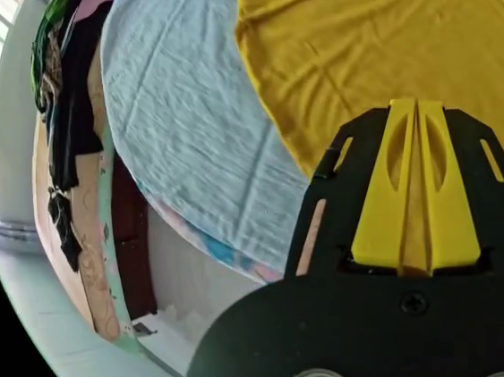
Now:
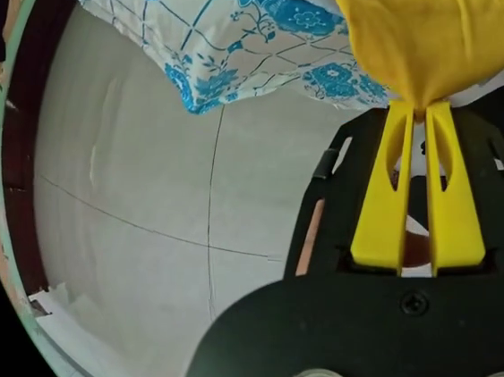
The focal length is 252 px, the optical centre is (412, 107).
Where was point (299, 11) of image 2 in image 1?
hidden
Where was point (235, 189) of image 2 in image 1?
hidden
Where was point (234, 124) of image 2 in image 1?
hidden
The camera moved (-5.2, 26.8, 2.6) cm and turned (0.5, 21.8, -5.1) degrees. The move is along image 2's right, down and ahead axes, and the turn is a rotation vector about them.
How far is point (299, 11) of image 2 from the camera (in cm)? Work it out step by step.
Same point in image 1: hidden, so can't triangulate
Depth ≈ 15.9 cm
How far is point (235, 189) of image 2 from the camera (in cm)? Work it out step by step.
Same point in image 1: hidden, so can't triangulate
Depth ≈ 78.5 cm
